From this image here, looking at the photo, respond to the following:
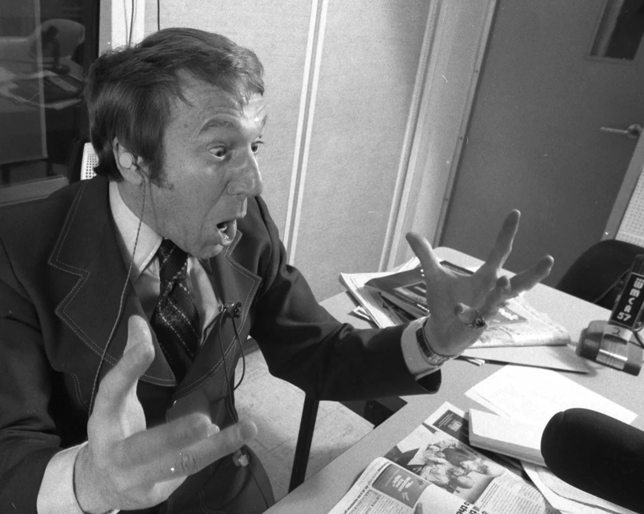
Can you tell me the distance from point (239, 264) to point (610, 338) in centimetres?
92

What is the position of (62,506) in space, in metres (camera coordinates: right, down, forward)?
(-0.31, 0.30, 0.63)

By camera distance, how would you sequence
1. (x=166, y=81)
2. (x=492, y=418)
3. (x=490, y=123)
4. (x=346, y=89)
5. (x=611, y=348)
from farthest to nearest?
(x=490, y=123)
(x=346, y=89)
(x=611, y=348)
(x=492, y=418)
(x=166, y=81)

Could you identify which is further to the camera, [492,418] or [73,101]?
[73,101]

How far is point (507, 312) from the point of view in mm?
1424

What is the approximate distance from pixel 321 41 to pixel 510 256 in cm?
176

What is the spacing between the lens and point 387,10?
227 centimetres

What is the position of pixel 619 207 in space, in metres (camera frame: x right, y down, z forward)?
(1.35, -0.22, 2.41)

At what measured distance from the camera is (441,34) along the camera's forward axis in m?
2.58

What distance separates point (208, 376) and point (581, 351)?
2.99ft

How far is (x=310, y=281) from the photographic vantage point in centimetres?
258

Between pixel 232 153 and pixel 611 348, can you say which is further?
pixel 611 348

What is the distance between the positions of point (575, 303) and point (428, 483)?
3.21 feet

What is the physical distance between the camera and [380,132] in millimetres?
2547

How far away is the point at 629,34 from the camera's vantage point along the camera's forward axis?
2.55 metres

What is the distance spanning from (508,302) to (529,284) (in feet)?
2.04

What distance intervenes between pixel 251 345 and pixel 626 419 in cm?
164

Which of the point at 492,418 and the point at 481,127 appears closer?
the point at 492,418

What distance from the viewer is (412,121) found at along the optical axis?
8.87ft

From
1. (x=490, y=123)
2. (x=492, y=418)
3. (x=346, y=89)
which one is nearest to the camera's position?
(x=492, y=418)

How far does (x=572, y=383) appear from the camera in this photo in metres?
1.18

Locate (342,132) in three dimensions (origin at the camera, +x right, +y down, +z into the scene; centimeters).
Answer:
(9, -55, 234)

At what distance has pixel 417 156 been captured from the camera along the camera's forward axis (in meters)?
2.81
